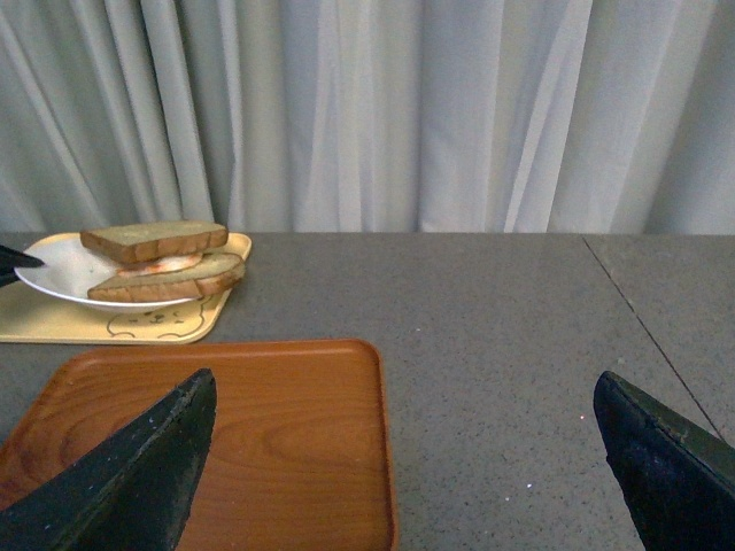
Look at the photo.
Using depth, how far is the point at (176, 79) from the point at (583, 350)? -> Roughly 0.561 m
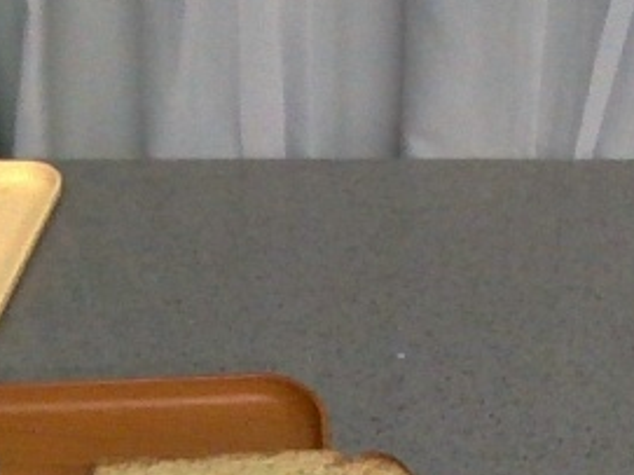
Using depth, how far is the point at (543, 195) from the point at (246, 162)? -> Roughly 0.210 m
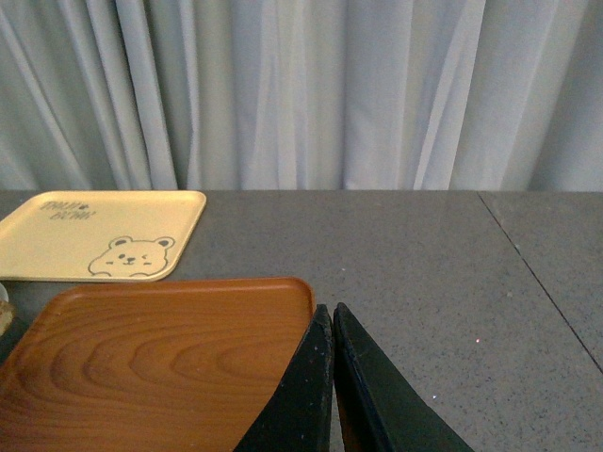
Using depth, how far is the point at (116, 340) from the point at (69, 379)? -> Roughly 0.055 m
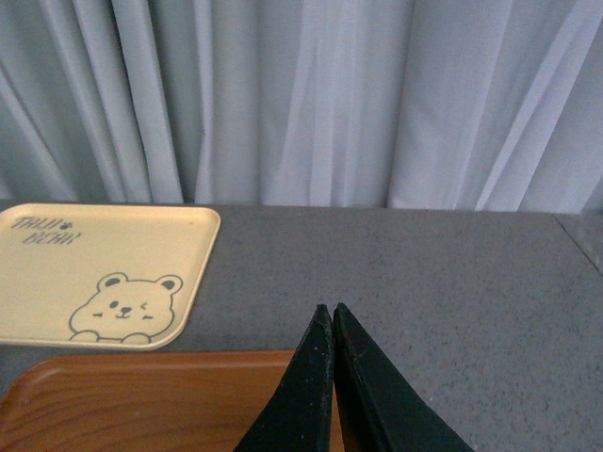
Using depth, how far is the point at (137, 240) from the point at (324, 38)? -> Roughly 0.335 m
